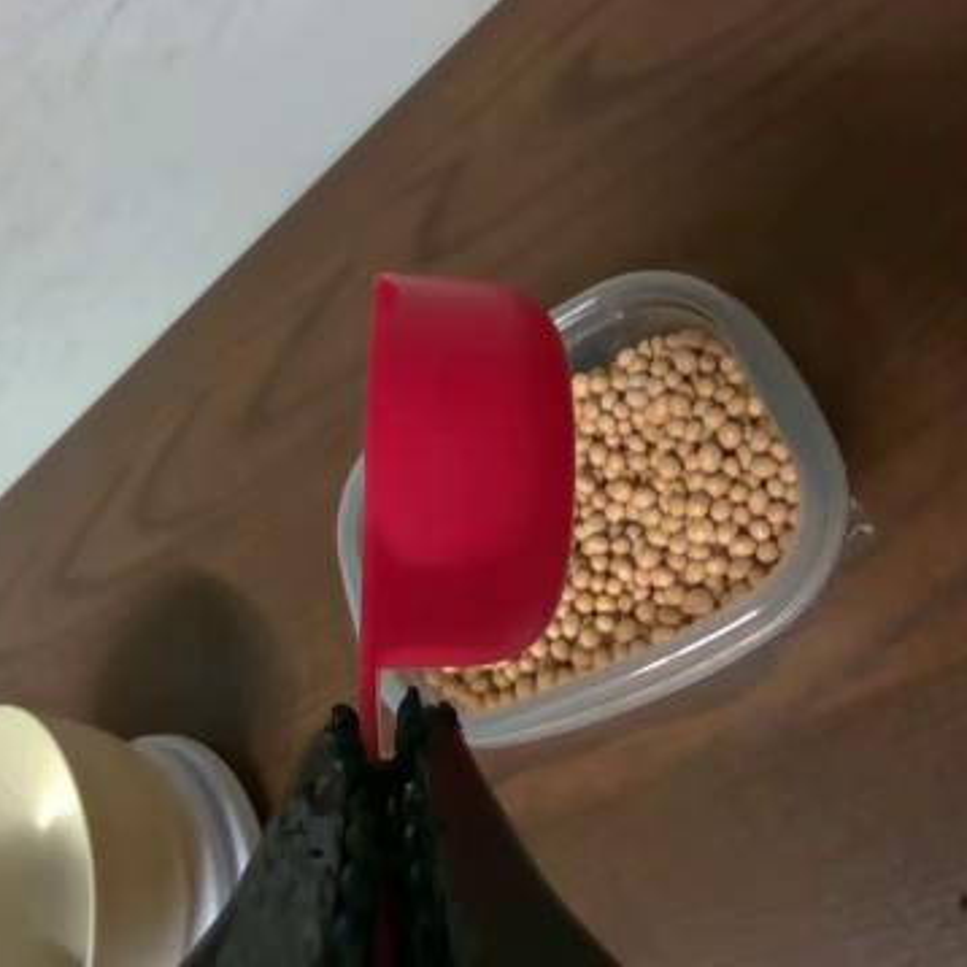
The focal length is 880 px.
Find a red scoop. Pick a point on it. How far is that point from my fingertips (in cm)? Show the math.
Where the fingertips would meet: at (357, 798), depth: about 9.5 cm
Red scoop: at (463, 509), depth: about 9.1 cm
Ahead = object depth - fingertip depth = 9.1 - 9.5 = -0.4 cm
Right of the fingertips: about 1.1 cm
Down from the fingertips: about -3.1 cm
Straight-line distance = sqrt(ahead^2 + right^2 + down^2) = sqrt((-0.4)^2 + 1.1^2 + (-3.1)^2) = 3.3 cm
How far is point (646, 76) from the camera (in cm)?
36.1
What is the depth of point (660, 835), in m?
0.295
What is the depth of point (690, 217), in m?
0.336
